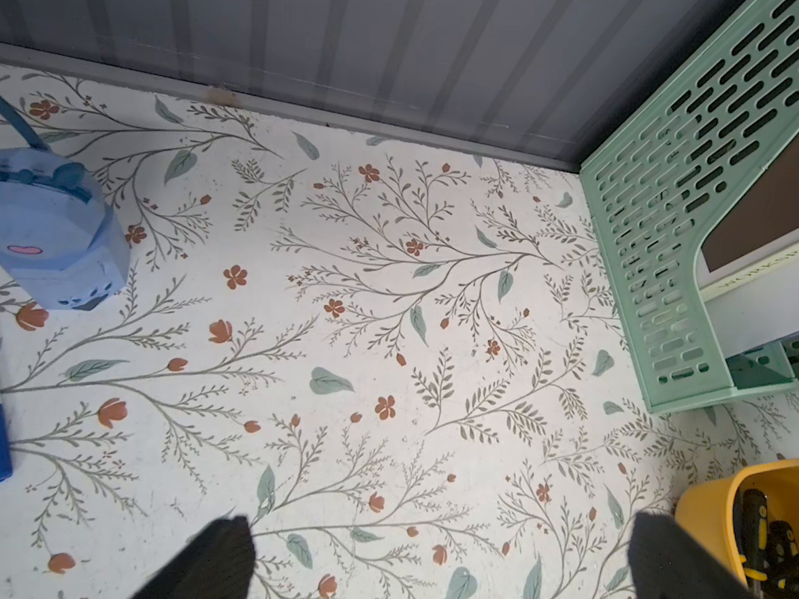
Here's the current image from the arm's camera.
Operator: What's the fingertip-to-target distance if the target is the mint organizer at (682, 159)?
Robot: The Euclidean distance from the gripper fingertips to the mint organizer at (682, 159) is 0.395 meters.
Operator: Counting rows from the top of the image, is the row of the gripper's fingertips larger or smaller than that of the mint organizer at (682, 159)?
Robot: The row number is larger for the gripper's fingertips.
